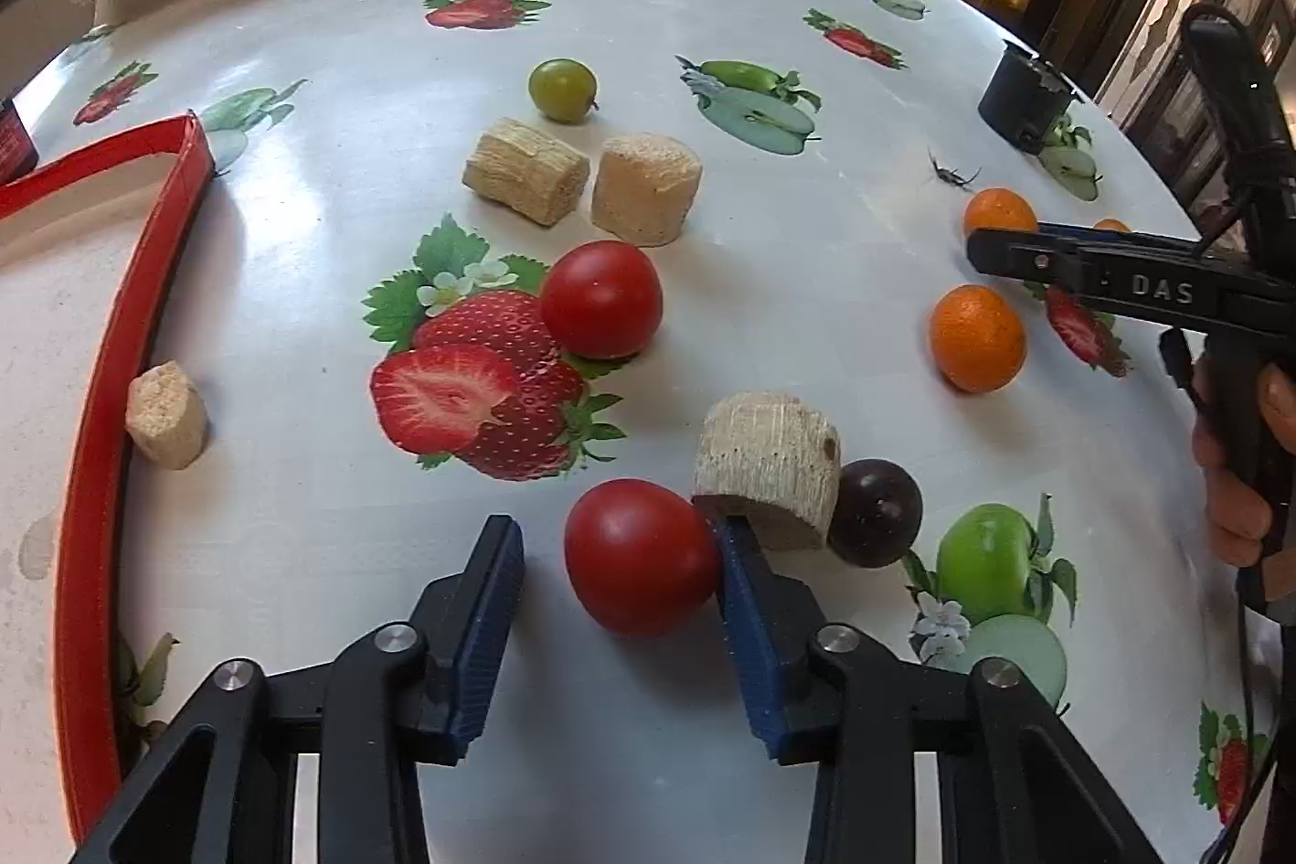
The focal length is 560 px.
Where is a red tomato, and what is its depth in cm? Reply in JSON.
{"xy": [642, 556], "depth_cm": 10.1}
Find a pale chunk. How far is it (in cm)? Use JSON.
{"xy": [166, 414], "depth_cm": 11.3}
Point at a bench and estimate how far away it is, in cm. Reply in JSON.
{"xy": [827, 227], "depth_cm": 20.1}
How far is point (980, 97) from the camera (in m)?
0.323
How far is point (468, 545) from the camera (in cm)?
12.6
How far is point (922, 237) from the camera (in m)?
0.209
